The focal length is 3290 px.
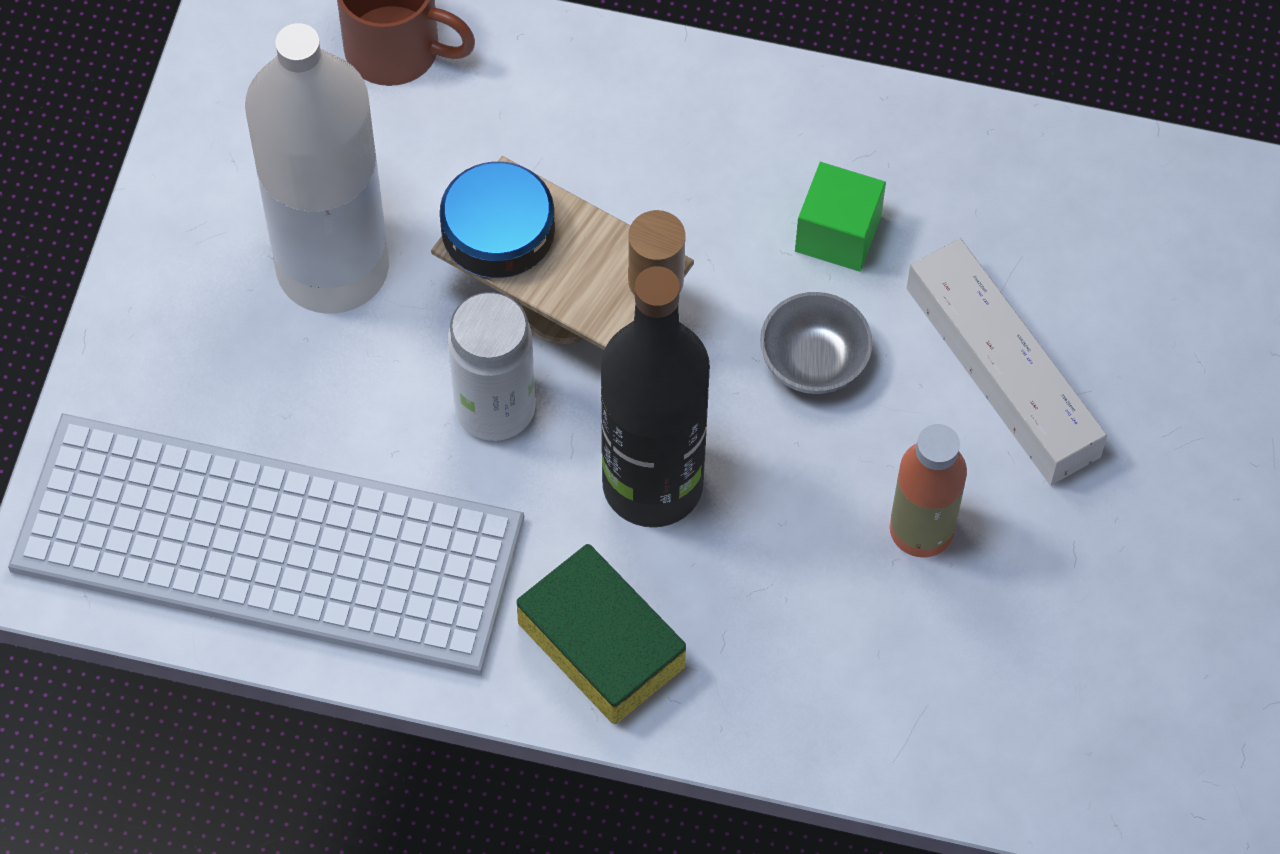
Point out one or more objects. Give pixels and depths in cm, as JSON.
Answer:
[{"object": "bowl", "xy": [816, 342], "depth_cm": 251.4}, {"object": "can", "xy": [497, 219], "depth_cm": 243.2}]

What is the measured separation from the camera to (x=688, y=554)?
7.999ft

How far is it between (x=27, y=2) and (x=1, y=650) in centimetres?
74.3

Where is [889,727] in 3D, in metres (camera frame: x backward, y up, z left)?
(-2.378, -0.217, -0.180)

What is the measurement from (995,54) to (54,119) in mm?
986

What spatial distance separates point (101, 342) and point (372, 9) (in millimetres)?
360

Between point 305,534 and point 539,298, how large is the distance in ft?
0.806

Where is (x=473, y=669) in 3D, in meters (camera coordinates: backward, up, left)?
(-2.384, -0.176, 0.121)

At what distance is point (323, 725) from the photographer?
3121 millimetres

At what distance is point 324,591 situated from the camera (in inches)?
94.66

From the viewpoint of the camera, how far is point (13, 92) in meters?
3.436

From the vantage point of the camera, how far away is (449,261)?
2.460m

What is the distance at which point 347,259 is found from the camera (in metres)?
2.460

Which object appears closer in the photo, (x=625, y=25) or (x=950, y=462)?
(x=950, y=462)

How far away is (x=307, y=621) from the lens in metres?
2.397

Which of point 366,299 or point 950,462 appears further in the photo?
point 366,299

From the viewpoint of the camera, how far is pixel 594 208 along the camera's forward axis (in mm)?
2478

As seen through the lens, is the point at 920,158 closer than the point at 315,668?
No
